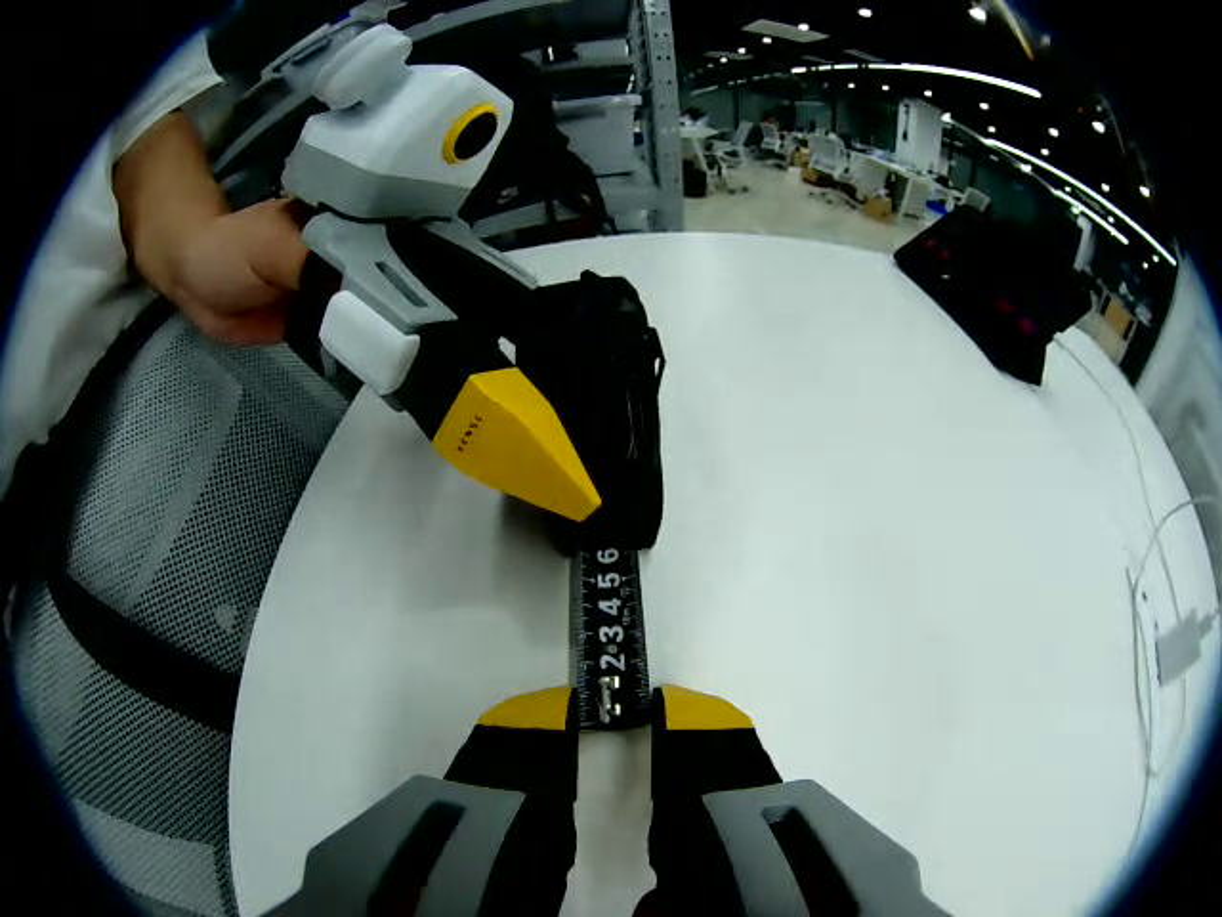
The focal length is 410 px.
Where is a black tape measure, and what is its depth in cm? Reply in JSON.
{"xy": [604, 606], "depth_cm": 12.7}
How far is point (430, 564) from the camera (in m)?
0.16
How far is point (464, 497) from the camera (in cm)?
18.1
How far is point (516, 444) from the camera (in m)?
0.10
